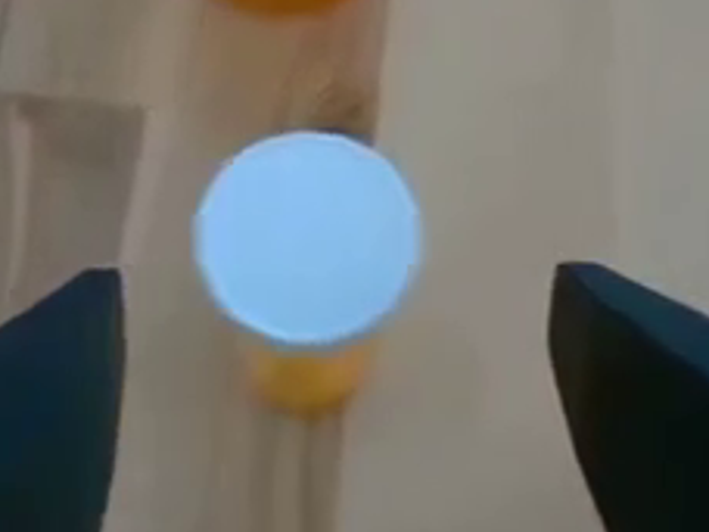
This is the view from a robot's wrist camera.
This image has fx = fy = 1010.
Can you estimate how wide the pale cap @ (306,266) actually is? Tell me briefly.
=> Probably around 2.7 centimeters.
